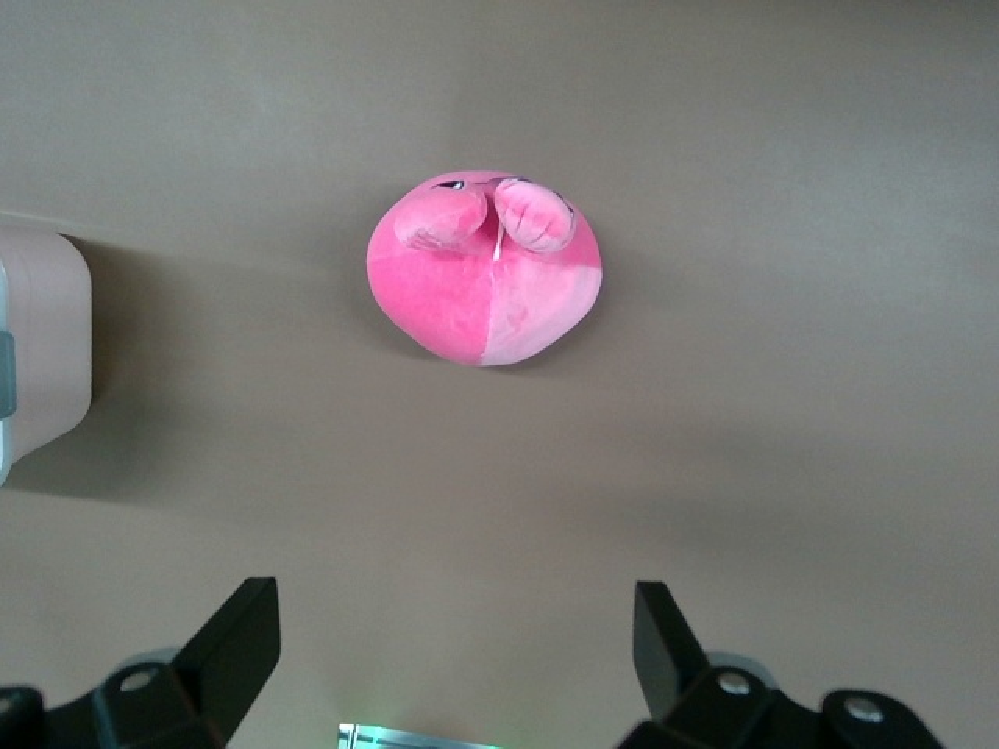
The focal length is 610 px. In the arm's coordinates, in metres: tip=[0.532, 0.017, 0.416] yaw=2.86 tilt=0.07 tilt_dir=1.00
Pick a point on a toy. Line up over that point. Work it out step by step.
Toy: at (484, 261)
Where the gripper would land: (497, 356)
Offset right in the image: about -0.004 m
Offset up in the image: about 0.090 m
Image right, in the arm's axes = (cos(yaw), sin(yaw)) = (cos(2.86), sin(2.86)) = (-0.961, 0.278)
Image up, in the arm's axes = (-sin(yaw), cos(yaw)) = (-0.278, -0.961)
Move = offset right * image right + offset up * image up = -0.004 * (-0.961, 0.278) + 0.090 * (-0.278, -0.961) = (-0.021, -0.088) m
New position = tip + move = (0.532, 0.017) + (-0.021, -0.088) = (0.511, -0.071) m
Distance to move = sqrt((-0.021)^2 + (-0.088)^2) = 0.090 m
Lined up already (within 0.02 m)? 0.090 >= 0.02, so no
